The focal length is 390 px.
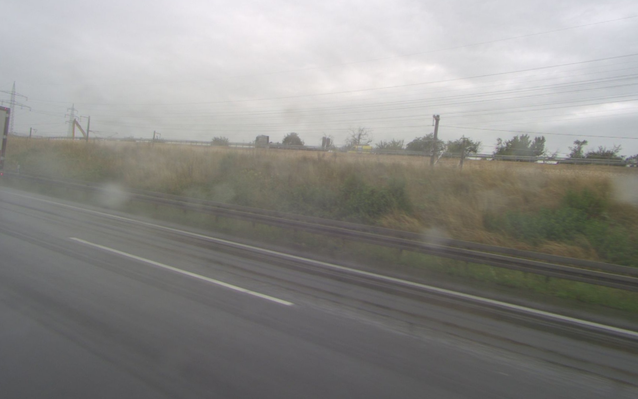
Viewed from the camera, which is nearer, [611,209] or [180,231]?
[180,231]

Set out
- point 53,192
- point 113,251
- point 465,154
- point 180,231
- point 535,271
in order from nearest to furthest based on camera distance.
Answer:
point 113,251
point 535,271
point 180,231
point 53,192
point 465,154

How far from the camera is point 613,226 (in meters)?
13.5

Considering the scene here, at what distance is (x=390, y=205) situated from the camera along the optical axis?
54.7 feet

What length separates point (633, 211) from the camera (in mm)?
14178

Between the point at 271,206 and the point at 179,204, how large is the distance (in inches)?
158

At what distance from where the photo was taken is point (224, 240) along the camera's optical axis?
11508 millimetres

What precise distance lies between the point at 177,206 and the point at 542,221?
14423 millimetres

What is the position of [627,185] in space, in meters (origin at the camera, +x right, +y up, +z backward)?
(12.19, 0.51, -15.70)

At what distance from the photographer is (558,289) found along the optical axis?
32.8ft

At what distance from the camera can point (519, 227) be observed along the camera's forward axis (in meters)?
13.9

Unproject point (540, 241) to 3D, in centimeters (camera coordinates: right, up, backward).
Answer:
(727, -133, -1300)

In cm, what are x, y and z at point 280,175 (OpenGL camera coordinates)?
(-212, 125, -2141)

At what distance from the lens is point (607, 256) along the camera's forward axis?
1231 cm

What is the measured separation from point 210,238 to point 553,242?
11.0 metres

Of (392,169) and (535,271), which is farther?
(392,169)

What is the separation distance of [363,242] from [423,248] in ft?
7.71

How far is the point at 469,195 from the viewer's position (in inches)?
676

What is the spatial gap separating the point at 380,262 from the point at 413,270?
39.3 inches

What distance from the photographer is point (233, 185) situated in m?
21.8

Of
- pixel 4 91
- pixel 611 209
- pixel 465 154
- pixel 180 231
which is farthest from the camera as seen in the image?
pixel 465 154

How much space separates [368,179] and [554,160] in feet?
175

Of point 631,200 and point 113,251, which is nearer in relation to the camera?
point 113,251
